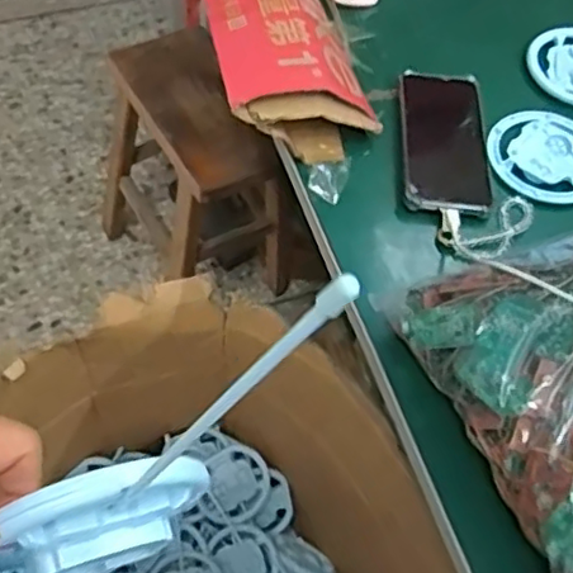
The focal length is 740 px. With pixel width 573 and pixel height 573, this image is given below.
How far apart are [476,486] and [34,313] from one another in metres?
1.089

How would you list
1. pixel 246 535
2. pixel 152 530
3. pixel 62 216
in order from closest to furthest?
pixel 152 530
pixel 246 535
pixel 62 216

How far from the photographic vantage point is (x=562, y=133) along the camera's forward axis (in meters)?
0.709

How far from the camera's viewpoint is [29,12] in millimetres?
1830

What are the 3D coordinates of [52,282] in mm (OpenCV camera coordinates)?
(-472, -9, 1473)

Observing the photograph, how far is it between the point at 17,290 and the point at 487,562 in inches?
44.02

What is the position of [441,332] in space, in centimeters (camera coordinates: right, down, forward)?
(11.0, 3.2, 53.2)

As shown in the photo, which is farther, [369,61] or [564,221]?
[369,61]

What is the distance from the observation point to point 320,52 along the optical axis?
2.151ft

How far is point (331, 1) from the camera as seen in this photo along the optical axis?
2.540 feet

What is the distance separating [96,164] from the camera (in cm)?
163.6

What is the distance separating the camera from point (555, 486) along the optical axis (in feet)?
1.491

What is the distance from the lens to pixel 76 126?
172.8cm

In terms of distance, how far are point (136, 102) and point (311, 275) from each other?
1.599 ft

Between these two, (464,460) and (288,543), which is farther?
(288,543)

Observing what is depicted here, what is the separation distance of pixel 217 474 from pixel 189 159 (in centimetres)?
46.2

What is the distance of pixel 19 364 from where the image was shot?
0.724 metres

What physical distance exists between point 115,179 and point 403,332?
0.916m

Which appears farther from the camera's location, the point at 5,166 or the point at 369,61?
the point at 5,166

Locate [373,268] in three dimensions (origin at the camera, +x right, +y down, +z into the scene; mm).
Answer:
(72, -16, 621)

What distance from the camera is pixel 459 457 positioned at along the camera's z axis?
0.549 meters

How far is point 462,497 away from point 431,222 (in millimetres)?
225

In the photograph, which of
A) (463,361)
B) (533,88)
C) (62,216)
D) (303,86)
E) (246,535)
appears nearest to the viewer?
(463,361)
